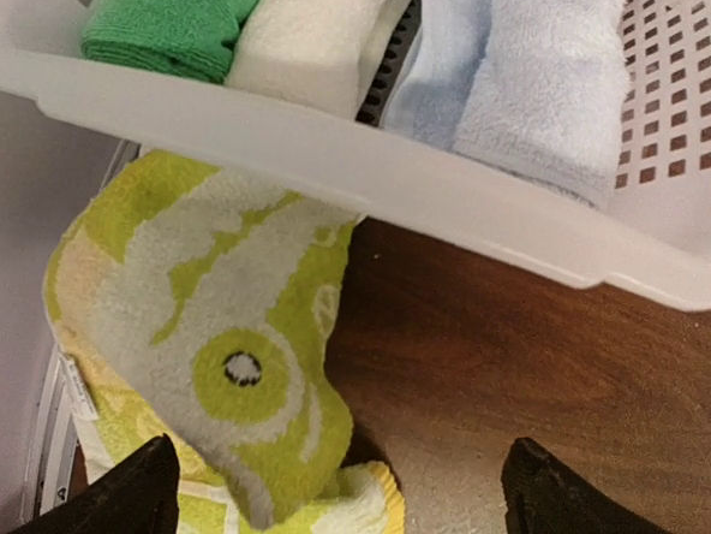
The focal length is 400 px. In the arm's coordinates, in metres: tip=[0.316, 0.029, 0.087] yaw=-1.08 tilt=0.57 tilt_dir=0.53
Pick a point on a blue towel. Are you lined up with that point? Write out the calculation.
Blue towel: at (426, 104)
Spot straight below the gripper: (346, 404)
Offset right in the picture ≈ 0.031 m
Offset up in the picture ≈ 0.117 m
Picture right, in the arm's axes = (cos(yaw), sin(yaw)) = (cos(-1.08), sin(-1.08)) = (0.471, -0.882)
Picture up, in the arm's axes = (-sin(yaw), cos(yaw)) = (0.882, 0.471)
Move = offset right · picture right + offset up · picture up = 0.031 · (0.471, -0.882) + 0.117 · (0.882, 0.471) = (0.118, 0.028) m
New position = tip + move = (0.316, 0.029) + (0.118, 0.028) = (0.434, 0.057) m
Distance to move = √(0.118² + 0.028²) = 0.121 m
Lined up (within 0.02 m)? 0.121 ≥ 0.02, so no
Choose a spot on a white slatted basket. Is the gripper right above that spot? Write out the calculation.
White slatted basket: at (647, 245)
Spot straight below the gripper: (346, 404)
Offset right in the picture ≈ 0.067 m
Offset up in the picture ≈ 0.051 m
Picture right, in the arm's axes = (cos(yaw), sin(yaw)) = (cos(-1.08), sin(-1.08)) = (0.471, -0.882)
Picture up, in the arm's axes = (-sin(yaw), cos(yaw)) = (0.882, 0.471)
Move = offset right · picture right + offset up · picture up = 0.067 · (0.471, -0.882) + 0.051 · (0.882, 0.471) = (0.077, -0.035) m
New position = tip + move = (0.316, 0.029) + (0.077, -0.035) = (0.393, -0.006) m
Distance to move = √(0.077² + (-0.035)²) = 0.085 m
Lined up (within 0.02 m)? 0.085 ≥ 0.02, so no
